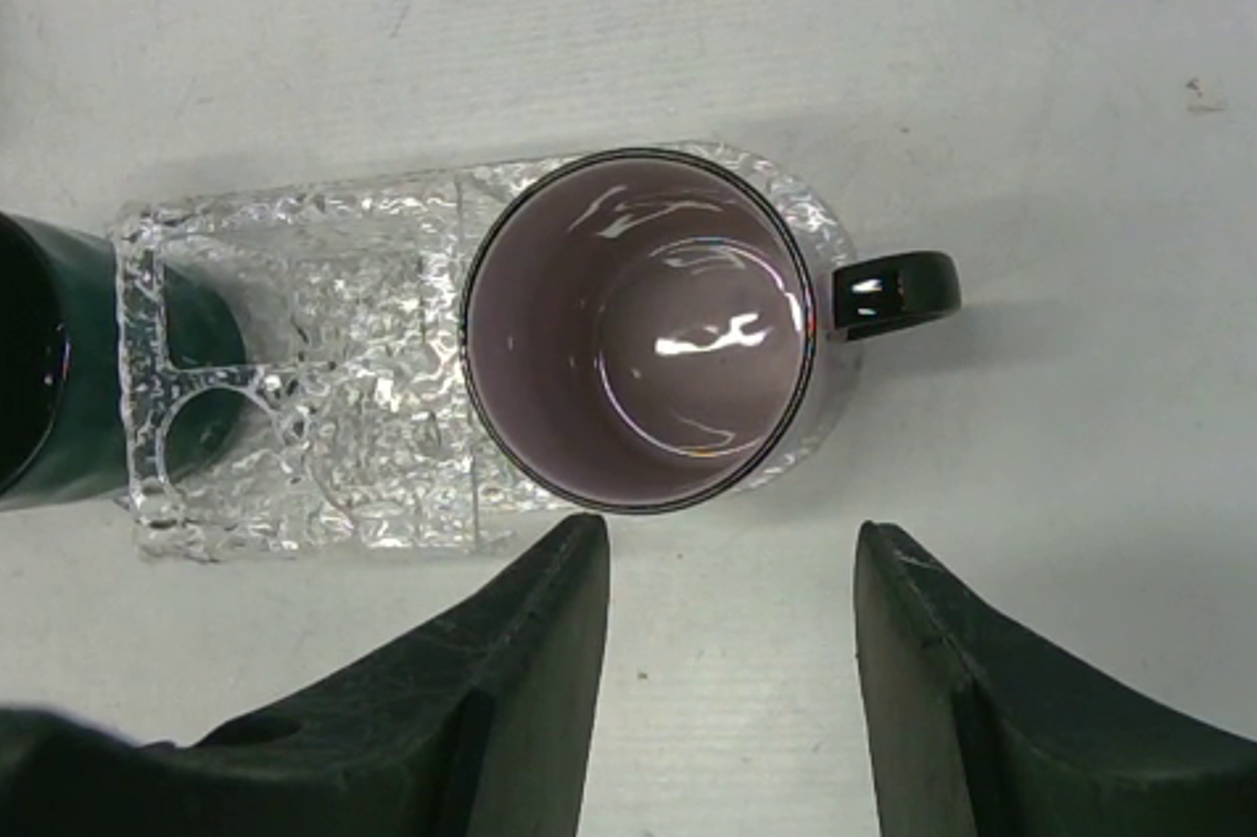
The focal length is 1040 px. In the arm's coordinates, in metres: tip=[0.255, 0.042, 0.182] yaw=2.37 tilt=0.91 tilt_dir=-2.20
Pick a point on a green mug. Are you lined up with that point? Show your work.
Green mug: at (17, 426)
Where the gripper would land if lowered straight down: (835, 488)
Error right in the image ≈ -0.268 m
Error up in the image ≈ 0.018 m
Image right, in the arm's axes = (cos(yaw), sin(yaw)) = (cos(2.37), sin(2.37)) = (-0.717, 0.697)
Image up, in the arm's axes = (-sin(yaw), cos(yaw)) = (-0.697, -0.717)
Move = error right × image right + error up × image up = -0.268 × (-0.717, 0.697) + 0.018 × (-0.697, -0.717) = (0.180, -0.200) m
Target = tip + move = (0.255, 0.042) + (0.180, -0.200) = (0.435, -0.158) m
Length of the move = √(0.180² + (-0.200)²) = 0.269 m
Lined up (within 0.02 m)? 0.269 ≥ 0.02, so no
